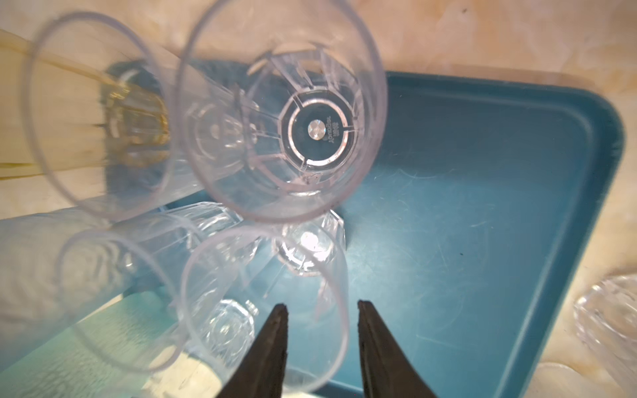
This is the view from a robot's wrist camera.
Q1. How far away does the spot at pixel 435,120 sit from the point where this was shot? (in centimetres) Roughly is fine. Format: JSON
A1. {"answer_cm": 16}

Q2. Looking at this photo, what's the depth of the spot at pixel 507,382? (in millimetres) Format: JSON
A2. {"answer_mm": 185}

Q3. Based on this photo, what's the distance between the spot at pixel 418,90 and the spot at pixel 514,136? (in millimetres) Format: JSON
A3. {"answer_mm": 70}

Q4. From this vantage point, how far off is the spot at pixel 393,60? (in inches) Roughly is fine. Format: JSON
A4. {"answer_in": 6}

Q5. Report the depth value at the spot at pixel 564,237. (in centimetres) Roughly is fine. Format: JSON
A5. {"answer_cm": 15}

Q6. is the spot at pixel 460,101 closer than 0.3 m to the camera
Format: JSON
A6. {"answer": true}

